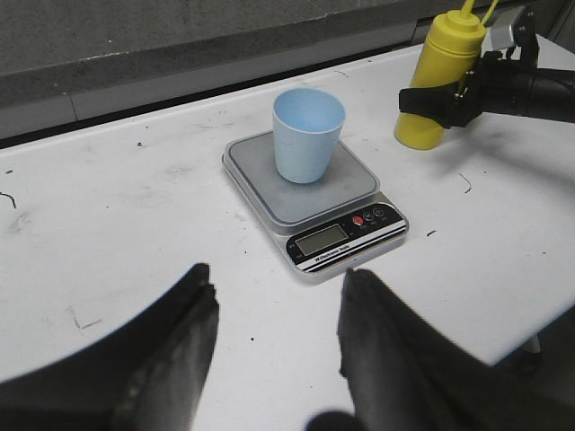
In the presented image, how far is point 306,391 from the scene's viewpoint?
0.369m

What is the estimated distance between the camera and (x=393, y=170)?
22.66 inches

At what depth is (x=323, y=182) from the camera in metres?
0.493

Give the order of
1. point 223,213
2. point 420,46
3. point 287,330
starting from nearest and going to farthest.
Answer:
point 287,330, point 223,213, point 420,46

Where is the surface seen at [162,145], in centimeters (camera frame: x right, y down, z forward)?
(-16.2, -6.5, 56.9)

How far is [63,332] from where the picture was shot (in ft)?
1.268

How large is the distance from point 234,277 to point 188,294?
13.66 inches

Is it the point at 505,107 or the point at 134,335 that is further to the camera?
the point at 505,107

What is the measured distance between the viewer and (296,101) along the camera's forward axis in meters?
0.470

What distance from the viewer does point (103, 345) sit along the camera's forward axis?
0.076 metres

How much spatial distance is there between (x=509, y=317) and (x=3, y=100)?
1.931ft

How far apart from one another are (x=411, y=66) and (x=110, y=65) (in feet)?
1.619

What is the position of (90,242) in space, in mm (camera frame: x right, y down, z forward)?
(-203, 48, 454)

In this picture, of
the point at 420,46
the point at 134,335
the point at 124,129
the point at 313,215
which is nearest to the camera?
the point at 134,335

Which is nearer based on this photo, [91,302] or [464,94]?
[91,302]

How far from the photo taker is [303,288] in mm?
438

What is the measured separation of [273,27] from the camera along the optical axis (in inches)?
24.48

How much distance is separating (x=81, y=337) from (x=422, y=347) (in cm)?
37.8

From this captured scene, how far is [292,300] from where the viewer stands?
0.428 m

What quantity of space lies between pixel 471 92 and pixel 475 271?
198mm

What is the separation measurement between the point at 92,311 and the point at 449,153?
0.479 m

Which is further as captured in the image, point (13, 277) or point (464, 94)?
point (464, 94)

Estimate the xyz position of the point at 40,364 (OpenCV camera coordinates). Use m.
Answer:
(-0.204, 0.139, 0.366)
